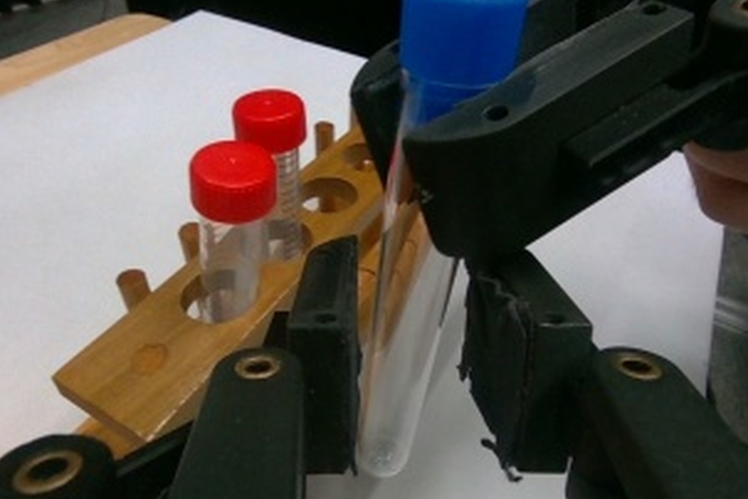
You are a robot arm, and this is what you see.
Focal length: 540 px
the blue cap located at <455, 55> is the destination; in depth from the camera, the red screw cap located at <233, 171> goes closer
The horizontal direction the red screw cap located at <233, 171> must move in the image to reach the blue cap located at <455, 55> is right.
